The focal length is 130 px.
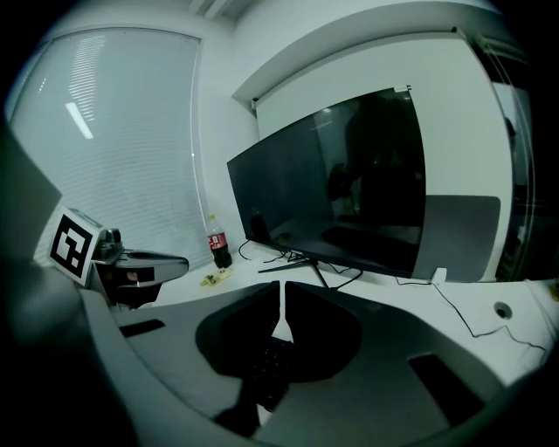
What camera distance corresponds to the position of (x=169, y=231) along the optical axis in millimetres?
545

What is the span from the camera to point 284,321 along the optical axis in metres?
0.277

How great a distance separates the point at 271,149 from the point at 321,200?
0.204 m

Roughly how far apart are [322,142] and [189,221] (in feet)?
2.313

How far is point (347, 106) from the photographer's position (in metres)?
0.189

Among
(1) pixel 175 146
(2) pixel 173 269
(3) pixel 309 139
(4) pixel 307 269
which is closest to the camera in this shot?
(2) pixel 173 269

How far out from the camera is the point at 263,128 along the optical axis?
2.628 feet

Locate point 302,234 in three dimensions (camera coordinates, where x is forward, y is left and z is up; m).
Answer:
(0.376, -0.062, -0.041)

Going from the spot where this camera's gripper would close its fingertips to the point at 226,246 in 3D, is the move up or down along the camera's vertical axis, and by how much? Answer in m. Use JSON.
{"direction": "down", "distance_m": 0.071}

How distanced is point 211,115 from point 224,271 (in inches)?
34.89

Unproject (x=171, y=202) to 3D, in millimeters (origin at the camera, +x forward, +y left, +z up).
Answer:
(552, 548, 92)

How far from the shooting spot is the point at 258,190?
451 millimetres

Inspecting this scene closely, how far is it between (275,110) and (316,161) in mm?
711

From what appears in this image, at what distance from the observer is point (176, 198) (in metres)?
0.570

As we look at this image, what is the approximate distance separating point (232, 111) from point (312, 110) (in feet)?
1.812

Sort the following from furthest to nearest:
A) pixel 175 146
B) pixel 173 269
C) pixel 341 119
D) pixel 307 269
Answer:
pixel 175 146 → pixel 307 269 → pixel 341 119 → pixel 173 269

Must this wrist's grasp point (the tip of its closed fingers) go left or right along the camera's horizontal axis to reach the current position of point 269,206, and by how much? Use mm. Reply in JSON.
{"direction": "left", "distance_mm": 31}

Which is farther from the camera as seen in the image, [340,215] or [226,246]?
[226,246]

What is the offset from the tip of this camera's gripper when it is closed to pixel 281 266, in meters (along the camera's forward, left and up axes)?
(0.403, -0.010, -0.132)

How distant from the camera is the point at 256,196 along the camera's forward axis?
46.9cm

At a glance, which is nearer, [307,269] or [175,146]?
[307,269]

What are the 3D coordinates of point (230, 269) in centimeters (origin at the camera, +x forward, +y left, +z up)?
(56.7, 23.3, -22.6)

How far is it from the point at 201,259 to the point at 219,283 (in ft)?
0.943

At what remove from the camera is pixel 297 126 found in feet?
0.898

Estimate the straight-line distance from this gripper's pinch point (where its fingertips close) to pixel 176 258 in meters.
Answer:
0.148

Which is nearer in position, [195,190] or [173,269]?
[173,269]

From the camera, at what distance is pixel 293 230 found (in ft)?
1.295
